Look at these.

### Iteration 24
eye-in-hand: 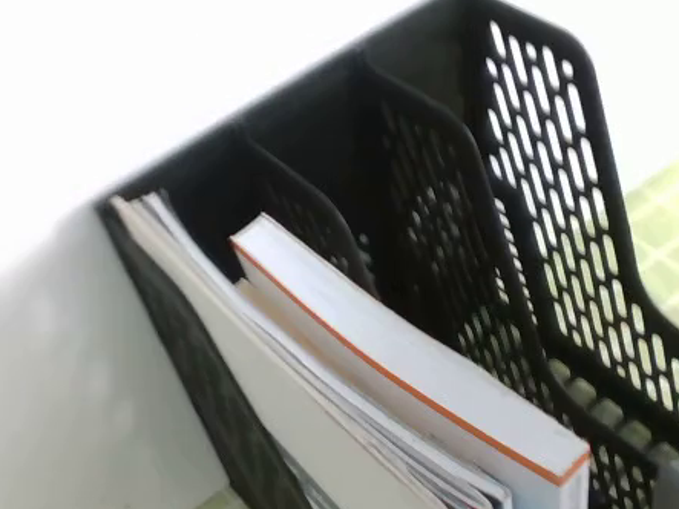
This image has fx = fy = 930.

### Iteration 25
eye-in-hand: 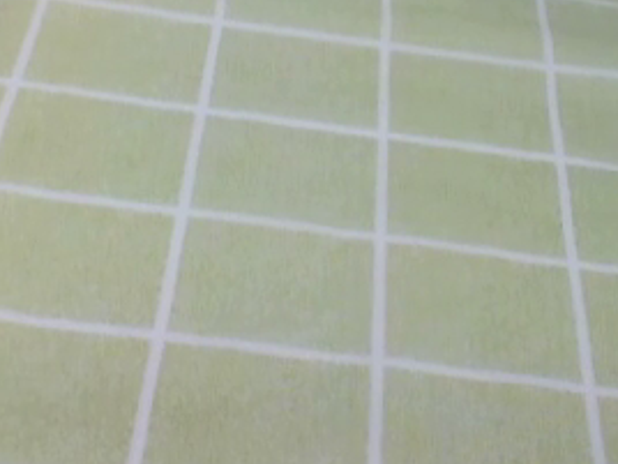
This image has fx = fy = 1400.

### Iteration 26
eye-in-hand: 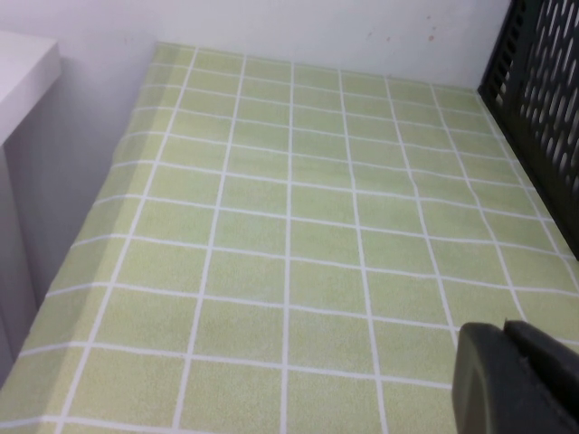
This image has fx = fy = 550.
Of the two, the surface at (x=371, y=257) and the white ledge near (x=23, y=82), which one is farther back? the white ledge near (x=23, y=82)
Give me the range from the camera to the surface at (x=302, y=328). approx. 30.8cm
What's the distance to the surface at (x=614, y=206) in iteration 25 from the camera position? approx. 37.0cm
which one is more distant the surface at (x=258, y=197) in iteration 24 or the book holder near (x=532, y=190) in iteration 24 the book holder near (x=532, y=190) in iteration 24
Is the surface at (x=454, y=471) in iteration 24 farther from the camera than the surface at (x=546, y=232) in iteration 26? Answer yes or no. no
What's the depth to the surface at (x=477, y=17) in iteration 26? approx. 55.4cm
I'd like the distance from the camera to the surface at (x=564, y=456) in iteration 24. approx. 32.7cm
